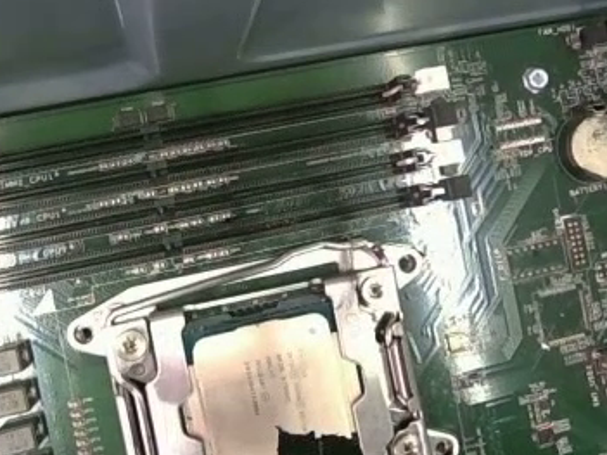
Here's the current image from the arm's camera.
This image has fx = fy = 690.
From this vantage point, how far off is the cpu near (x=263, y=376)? That's 192 millimetres.
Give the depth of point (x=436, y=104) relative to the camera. Somewhere near 192 millimetres.
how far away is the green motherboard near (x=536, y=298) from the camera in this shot Around 215 millimetres.
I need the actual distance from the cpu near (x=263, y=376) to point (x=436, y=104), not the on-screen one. 90 millimetres or so.
